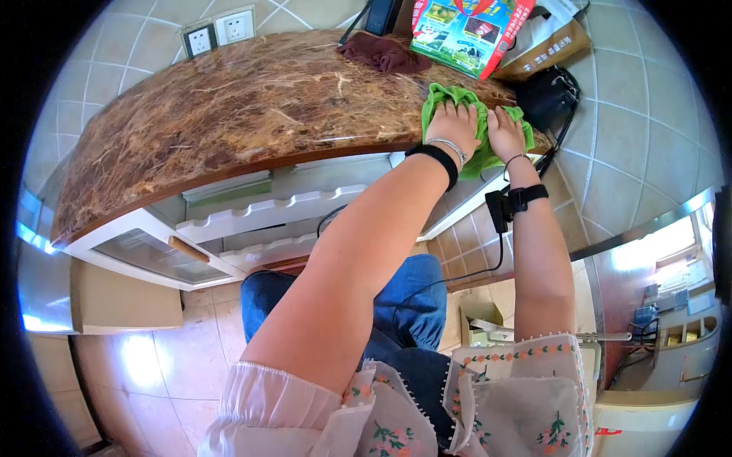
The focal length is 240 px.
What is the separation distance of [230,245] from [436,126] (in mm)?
661

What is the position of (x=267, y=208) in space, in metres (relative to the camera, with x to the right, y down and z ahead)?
(-0.204, -0.070, 0.414)

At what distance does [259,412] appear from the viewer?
0.357ft

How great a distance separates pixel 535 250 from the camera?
0.827 ft

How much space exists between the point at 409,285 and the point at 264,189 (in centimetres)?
43.5

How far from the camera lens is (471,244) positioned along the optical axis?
0.922 meters

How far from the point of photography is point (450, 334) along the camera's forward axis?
1121mm

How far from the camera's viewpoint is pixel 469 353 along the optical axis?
0.858ft

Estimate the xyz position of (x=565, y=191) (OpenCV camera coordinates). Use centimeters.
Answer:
(50.6, -14.3, 45.3)

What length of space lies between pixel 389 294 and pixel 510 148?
0.452 m

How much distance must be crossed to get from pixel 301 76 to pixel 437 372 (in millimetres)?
490

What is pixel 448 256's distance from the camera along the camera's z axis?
3.616 ft

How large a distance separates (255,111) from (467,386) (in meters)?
0.446

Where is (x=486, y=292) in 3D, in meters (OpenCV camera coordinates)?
(0.675, 0.284, 1.271)

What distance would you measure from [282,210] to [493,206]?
0.384m

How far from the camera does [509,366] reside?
214mm

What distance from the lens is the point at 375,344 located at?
450mm

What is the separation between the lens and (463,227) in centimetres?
94.1
